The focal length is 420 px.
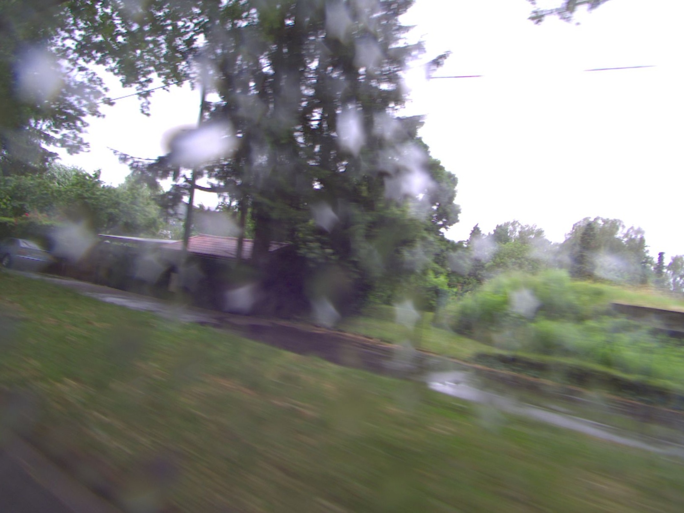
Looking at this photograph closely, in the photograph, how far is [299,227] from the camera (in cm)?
1279

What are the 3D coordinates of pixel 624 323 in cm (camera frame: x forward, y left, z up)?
(1220, -854, -195)

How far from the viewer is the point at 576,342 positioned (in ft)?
36.0

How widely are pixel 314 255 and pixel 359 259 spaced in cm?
135

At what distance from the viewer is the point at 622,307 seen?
41.1ft

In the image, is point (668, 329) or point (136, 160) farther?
point (136, 160)

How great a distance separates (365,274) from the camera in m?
13.3

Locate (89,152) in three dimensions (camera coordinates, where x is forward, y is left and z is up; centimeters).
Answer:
(1616, 917, 364)

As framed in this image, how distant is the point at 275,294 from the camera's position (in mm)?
13345

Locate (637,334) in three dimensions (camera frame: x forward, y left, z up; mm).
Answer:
(12148, -8941, -2253)

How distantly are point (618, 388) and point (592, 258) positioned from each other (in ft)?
166

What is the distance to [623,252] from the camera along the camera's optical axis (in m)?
59.8

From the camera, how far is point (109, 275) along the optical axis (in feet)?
63.1

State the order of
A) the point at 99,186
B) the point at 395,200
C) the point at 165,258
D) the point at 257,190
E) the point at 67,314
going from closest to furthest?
the point at 67,314 < the point at 257,190 < the point at 395,200 < the point at 165,258 < the point at 99,186

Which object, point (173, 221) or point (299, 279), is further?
point (173, 221)

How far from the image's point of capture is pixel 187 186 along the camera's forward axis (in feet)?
56.3

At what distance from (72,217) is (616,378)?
1145 inches

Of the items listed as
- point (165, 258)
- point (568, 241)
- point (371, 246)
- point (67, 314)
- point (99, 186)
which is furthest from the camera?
point (568, 241)

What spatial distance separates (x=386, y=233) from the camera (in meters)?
13.5

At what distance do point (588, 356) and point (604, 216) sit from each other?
6606 centimetres

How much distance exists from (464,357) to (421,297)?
18532 millimetres

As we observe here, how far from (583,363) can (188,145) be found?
569 inches

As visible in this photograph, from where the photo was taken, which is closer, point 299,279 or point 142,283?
point 299,279
